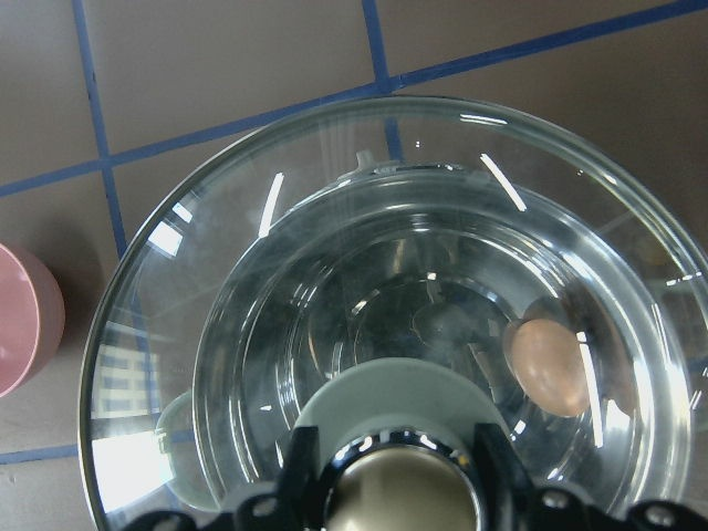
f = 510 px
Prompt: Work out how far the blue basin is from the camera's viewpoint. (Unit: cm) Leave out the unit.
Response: Blue basin not visible

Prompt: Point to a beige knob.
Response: (x=401, y=498)

